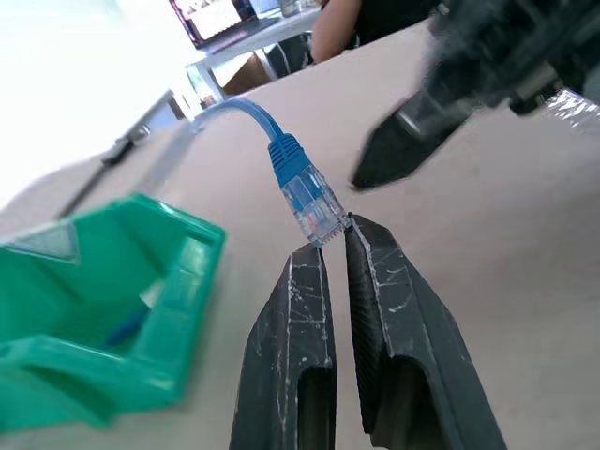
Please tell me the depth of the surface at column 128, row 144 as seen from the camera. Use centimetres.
62.5
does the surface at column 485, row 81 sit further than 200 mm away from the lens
Nope.
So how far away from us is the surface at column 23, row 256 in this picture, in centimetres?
28.0
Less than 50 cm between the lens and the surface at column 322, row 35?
Nope.
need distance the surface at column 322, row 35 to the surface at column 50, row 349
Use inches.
35.3
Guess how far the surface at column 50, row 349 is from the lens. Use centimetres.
16.9
